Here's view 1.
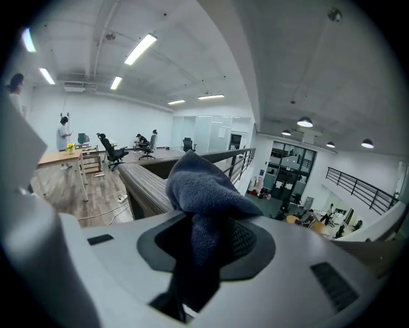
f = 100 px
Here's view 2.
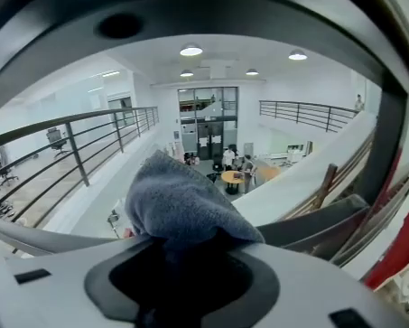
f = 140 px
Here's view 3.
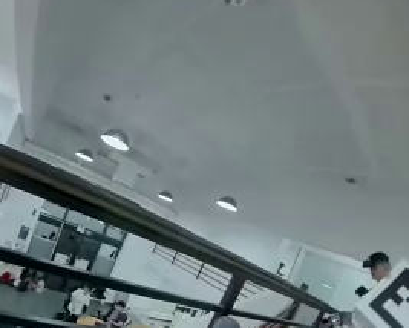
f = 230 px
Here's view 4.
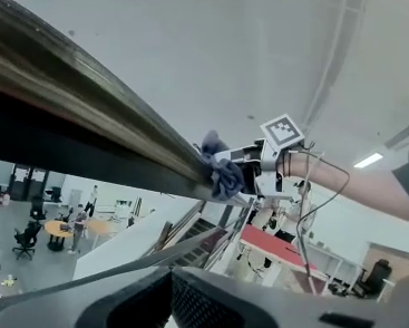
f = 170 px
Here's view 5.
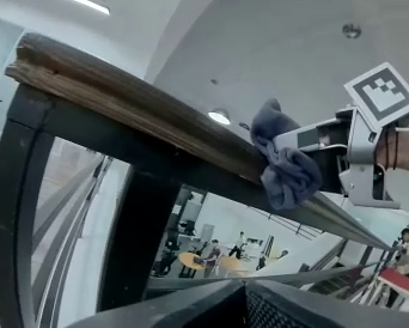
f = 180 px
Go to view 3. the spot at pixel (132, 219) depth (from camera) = 0.66 meters
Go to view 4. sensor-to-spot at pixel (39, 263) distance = 2.90 meters
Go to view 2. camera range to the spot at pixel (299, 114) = 5.48 meters
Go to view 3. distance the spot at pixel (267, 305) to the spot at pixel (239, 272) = 4.08 meters
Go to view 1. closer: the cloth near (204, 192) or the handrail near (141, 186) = the cloth
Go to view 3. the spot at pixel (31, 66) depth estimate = 2.44 meters
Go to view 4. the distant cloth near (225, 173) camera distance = 0.37 meters
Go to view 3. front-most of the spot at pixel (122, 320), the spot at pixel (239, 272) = the spot at pixel (239, 272)
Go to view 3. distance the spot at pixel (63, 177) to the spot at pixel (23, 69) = 3.03 meters
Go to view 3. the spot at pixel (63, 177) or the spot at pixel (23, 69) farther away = the spot at pixel (23, 69)
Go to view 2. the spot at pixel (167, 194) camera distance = 0.09 meters
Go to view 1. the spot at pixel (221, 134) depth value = 5.34 meters
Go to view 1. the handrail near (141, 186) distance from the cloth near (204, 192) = 0.18 meters
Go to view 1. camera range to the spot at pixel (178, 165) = 0.11 meters
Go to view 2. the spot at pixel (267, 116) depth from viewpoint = 7.84 meters
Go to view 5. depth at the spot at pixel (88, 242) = 1.39 meters
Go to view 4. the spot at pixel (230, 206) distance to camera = 1.14 meters
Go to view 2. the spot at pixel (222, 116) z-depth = 8.79 meters
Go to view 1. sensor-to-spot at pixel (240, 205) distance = 0.09 meters
